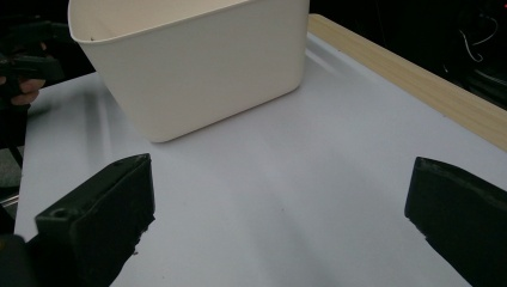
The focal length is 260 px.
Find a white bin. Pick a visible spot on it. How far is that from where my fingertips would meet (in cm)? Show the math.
Where the fingertips would meet: pixel (273, 158), depth ≈ 11.2 cm
White bin: pixel (194, 59), depth ≈ 26.9 cm
Ahead = object depth - fingertip depth = 26.9 - 11.2 = 15.7 cm
Right of the fingertips ≈ -7.0 cm
Down from the fingertips ≈ -9.4 cm
Straight-line distance = sqrt(ahead^2 + right^2 + down^2) = sqrt(15.7^2 + (-7.0)^2 + (-9.4)^2) = 19.6 cm
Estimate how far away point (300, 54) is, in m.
0.335
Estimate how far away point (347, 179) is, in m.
0.280
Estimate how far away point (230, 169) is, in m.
0.303
